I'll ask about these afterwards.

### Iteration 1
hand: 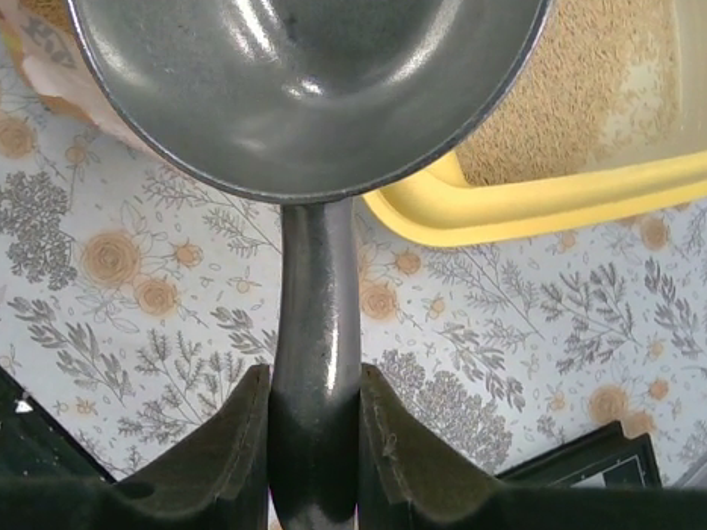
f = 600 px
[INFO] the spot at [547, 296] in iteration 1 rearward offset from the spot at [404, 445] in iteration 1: 43.0 centimetres

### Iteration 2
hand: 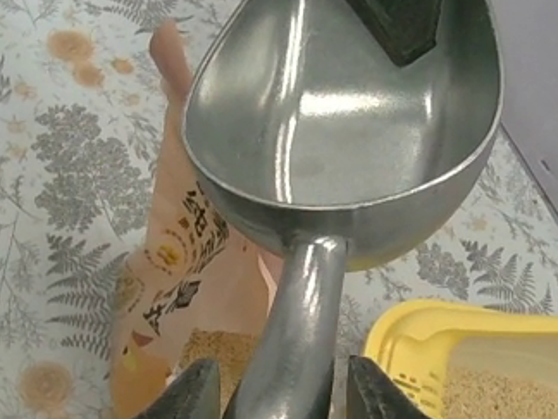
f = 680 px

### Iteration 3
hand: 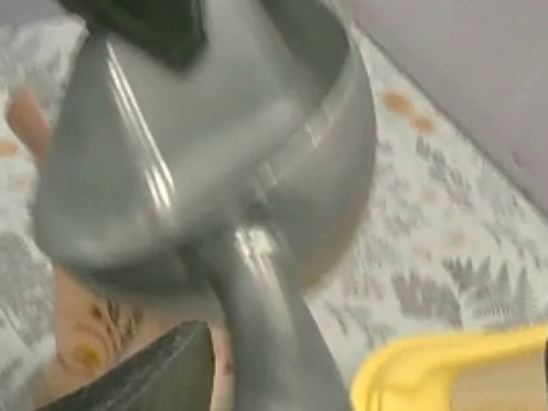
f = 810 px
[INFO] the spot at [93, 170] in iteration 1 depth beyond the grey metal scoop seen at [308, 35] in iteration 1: 29.8 centimetres
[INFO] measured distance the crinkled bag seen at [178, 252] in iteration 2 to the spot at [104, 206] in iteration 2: 17.9 centimetres
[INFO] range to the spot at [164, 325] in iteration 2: 37.6 centimetres
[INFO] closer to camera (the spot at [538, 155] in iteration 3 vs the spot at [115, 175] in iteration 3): The spot at [115, 175] in iteration 3
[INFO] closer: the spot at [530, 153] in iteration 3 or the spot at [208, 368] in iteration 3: The spot at [208, 368] in iteration 3
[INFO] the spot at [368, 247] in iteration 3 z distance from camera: 74.2 centimetres
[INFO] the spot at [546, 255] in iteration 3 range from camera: 77.7 centimetres
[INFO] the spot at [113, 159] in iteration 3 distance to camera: 21.7 centimetres
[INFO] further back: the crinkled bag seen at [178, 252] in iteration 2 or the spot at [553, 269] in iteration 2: The spot at [553, 269] in iteration 2
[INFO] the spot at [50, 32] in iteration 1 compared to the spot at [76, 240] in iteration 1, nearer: The spot at [50, 32] in iteration 1
